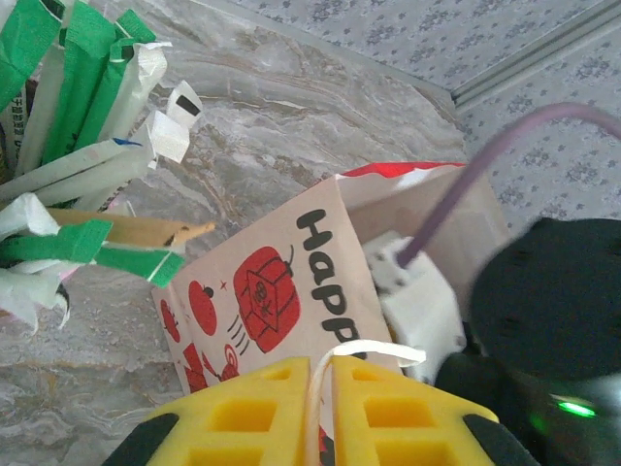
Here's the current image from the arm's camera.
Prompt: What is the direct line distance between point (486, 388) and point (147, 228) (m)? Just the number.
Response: 0.153

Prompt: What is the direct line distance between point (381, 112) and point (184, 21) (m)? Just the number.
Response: 0.327

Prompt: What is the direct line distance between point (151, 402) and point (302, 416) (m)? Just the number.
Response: 0.304

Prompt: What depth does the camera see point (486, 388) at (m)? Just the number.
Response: 0.167

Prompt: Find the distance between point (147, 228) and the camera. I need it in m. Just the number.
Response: 0.118

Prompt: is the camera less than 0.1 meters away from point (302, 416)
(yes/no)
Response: Yes

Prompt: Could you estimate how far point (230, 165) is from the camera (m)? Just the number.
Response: 0.420

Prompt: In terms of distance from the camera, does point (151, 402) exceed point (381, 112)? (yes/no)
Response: No

